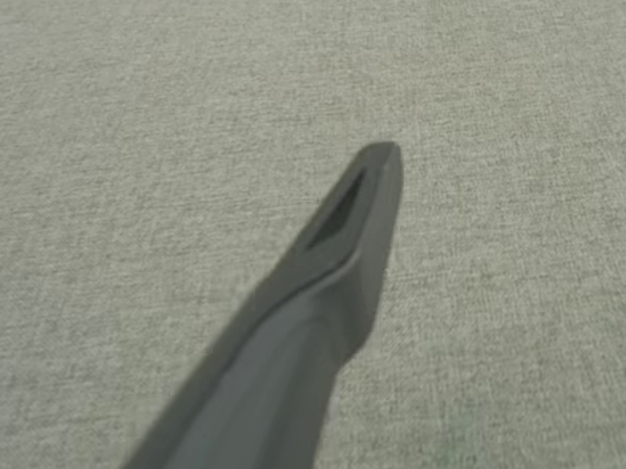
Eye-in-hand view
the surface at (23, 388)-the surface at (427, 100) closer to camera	the surface at (23, 388)
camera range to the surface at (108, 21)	31.2 cm
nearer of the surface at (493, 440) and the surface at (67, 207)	the surface at (493, 440)
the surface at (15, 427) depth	17.9 cm
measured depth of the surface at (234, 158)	22.4 cm
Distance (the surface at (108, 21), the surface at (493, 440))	25.3 cm
